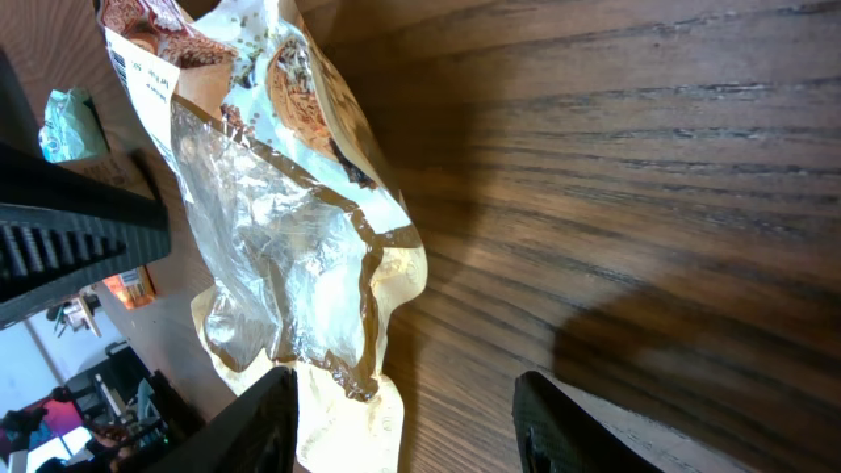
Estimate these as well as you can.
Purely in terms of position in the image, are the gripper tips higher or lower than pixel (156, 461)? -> In the image, the gripper tips appear higher than pixel (156, 461).
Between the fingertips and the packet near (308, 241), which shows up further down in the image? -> The fingertips are further down in the image.
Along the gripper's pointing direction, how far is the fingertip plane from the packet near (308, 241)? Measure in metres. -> I'd say 0.032m.
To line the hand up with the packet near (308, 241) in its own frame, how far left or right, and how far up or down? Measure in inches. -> Shift 1.2in left and 0.9in up.
